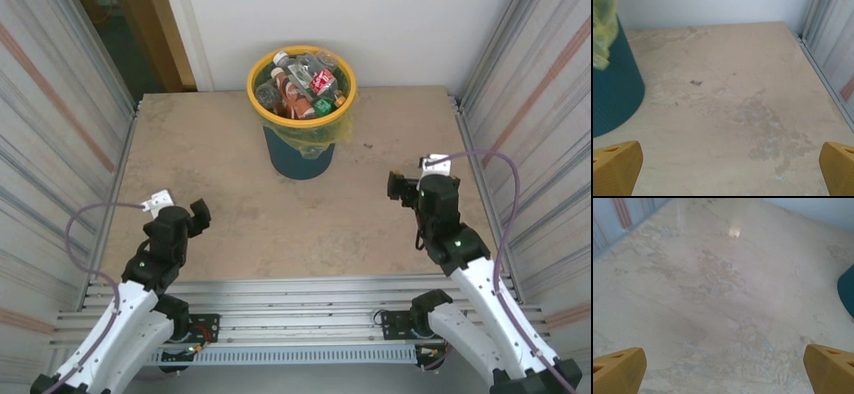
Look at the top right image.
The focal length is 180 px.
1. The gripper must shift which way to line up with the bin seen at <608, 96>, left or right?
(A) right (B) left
(B) left
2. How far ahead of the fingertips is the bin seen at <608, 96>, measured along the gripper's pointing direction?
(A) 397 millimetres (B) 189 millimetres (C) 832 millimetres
(B) 189 millimetres
